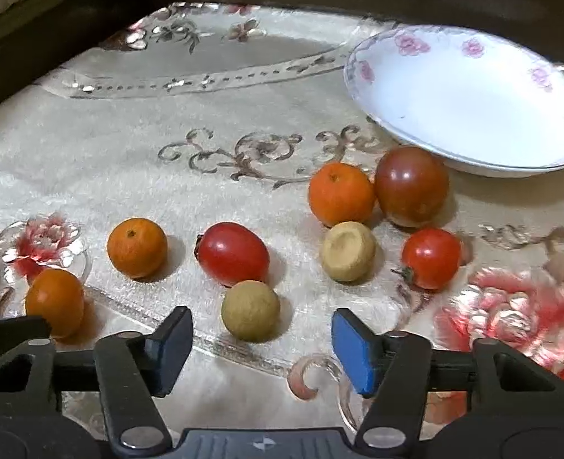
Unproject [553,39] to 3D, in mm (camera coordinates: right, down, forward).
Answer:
(251, -170, 288)

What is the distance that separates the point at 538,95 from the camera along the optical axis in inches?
10.51

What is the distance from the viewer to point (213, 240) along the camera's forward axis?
0.19 metres

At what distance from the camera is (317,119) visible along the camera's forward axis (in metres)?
0.28

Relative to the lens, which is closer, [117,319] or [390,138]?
[117,319]

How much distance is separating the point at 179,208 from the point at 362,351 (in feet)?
0.54

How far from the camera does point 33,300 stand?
0.17 m

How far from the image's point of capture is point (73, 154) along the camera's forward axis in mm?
272

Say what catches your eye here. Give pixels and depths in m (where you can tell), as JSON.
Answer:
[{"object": "small red tomato", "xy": [431, 258], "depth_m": 0.180}, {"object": "round tan fruit", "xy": [251, 309], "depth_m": 0.175}, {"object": "dark tomato", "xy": [412, 186], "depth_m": 0.196}, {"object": "table", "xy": [131, 158], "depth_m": 0.267}, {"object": "oblong red tomato", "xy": [234, 253], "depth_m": 0.189}, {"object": "empty flowered white plate", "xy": [537, 158]}]

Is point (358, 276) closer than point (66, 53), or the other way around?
point (358, 276)

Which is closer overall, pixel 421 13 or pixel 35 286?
pixel 35 286

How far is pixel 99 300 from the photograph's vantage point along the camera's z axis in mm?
199

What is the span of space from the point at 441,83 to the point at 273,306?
0.23 meters

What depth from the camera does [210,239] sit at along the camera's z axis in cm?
19.3

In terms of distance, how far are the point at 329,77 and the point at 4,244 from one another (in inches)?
10.71

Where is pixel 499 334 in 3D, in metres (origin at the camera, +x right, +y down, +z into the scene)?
(0.104, 0.050, 0.173)

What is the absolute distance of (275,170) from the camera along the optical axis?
0.834ft

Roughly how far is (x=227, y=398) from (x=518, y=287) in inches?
6.00
